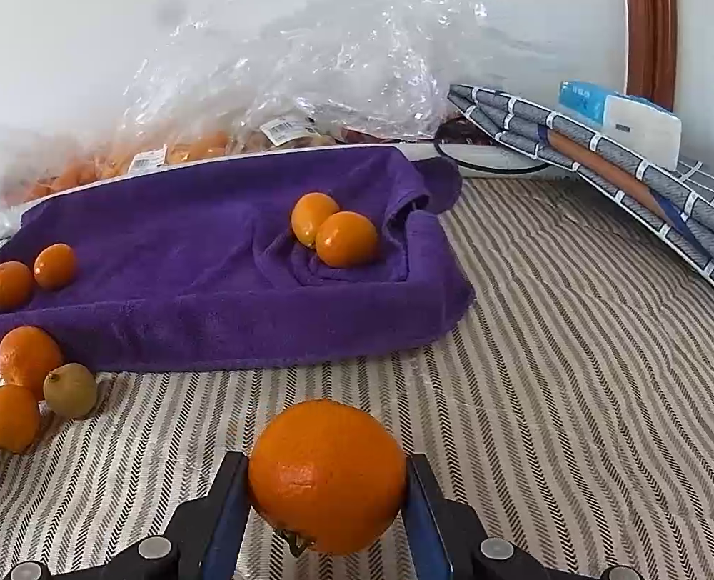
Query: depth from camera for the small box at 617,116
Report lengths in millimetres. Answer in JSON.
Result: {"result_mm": 326}
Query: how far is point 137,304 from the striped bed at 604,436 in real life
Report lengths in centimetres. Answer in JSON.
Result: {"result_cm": 21.3}
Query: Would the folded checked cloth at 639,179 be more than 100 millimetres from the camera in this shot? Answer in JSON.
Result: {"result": true}
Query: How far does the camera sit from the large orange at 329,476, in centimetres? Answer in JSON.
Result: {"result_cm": 9.5}
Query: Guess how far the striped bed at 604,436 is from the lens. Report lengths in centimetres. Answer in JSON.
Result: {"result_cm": 15.4}
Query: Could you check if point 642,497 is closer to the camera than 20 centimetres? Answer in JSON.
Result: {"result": true}
